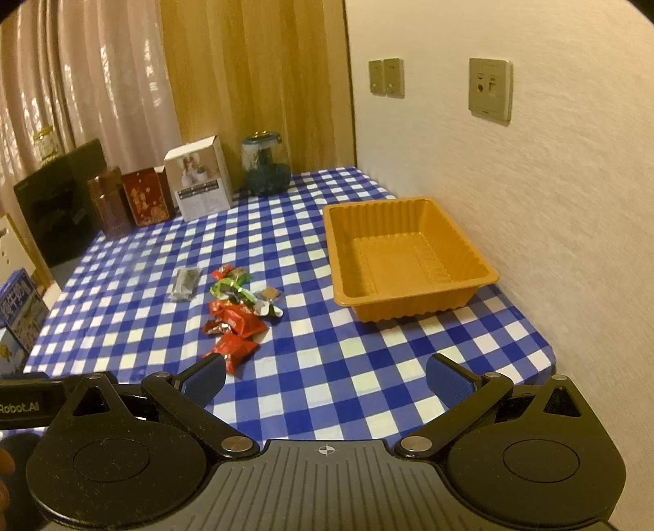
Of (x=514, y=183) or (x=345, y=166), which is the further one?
(x=345, y=166)

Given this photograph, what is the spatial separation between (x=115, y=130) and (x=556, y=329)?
1957mm

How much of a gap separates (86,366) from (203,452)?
49.2 centimetres

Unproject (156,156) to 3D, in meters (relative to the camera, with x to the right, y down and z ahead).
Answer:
(-0.963, -0.720, 1.444)

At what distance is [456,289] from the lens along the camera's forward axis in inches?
13.65

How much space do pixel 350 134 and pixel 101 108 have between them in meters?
1.438

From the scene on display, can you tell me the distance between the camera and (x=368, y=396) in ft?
1.039

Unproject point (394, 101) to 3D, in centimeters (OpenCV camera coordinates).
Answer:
(15.3, -40.1, 58.3)

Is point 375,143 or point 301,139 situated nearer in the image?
point 375,143

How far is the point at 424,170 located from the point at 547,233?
12.24 inches

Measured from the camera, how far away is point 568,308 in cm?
29.0

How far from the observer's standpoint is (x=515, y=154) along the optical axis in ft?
1.050

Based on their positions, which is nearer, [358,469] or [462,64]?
[358,469]

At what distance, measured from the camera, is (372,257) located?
52.4cm

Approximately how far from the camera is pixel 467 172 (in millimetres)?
434

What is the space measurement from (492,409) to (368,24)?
2.713 ft

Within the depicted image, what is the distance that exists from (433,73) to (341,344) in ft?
1.559

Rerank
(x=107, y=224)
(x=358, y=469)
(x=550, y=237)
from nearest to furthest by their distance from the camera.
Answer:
1. (x=358, y=469)
2. (x=550, y=237)
3. (x=107, y=224)

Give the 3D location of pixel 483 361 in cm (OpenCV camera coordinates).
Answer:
(19.3, 9.6, 32.9)

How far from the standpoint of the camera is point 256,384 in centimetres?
34.2

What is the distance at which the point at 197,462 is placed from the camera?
0.048 meters

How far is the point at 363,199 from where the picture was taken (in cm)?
71.6

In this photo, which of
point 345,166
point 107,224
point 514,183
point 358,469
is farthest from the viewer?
point 345,166
